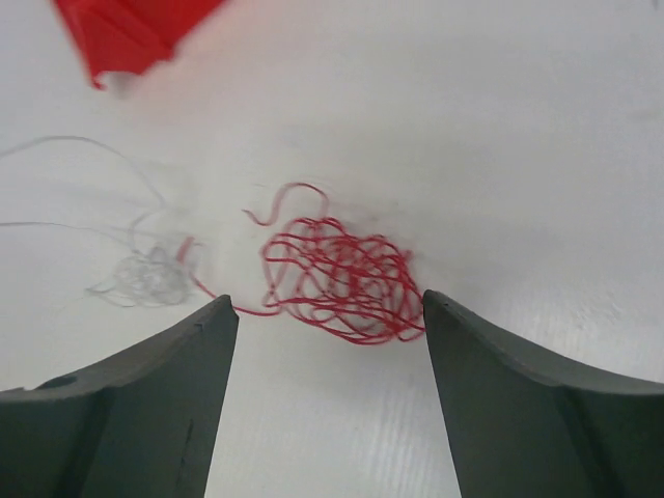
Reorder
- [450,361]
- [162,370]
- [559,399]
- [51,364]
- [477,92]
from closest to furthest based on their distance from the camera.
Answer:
[559,399]
[162,370]
[450,361]
[477,92]
[51,364]

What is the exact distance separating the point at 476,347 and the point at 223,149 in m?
0.251

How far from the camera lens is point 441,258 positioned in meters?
0.246

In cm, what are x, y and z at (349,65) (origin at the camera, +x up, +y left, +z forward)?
(13.0, -1.1, 27.7)

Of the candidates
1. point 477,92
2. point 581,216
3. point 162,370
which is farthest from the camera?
point 477,92

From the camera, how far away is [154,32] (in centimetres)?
29.1

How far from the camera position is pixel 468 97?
0.825ft

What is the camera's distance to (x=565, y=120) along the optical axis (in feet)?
0.768

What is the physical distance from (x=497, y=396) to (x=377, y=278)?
0.558ft

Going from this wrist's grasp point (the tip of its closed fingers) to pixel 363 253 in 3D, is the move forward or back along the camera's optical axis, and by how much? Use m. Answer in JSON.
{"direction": "forward", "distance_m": 0.110}

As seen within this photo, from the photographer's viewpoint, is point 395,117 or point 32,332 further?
point 32,332

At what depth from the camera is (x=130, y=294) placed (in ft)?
1.011

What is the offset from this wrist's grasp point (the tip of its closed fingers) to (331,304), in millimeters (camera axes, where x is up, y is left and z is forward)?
(-15, 0, 113)

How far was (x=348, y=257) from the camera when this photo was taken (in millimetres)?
262

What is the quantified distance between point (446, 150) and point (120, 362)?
221mm

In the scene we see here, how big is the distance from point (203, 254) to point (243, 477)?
6.08 inches

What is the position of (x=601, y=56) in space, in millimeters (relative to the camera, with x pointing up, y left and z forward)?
(115, -156, 233)

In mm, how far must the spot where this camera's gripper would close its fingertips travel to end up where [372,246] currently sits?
114

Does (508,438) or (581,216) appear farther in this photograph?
(581,216)

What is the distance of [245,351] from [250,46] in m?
0.223

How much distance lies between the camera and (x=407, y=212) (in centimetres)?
25.5

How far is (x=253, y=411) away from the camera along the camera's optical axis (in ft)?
0.887

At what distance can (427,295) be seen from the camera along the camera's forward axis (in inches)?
9.42

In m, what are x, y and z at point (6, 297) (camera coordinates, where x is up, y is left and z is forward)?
(-0.037, 0.281, 0.344)

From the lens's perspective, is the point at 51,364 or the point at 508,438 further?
the point at 51,364

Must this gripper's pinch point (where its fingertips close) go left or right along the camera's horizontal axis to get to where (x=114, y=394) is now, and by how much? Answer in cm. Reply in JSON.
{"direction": "left", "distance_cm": 3.5}

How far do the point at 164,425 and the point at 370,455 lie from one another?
0.625 feet
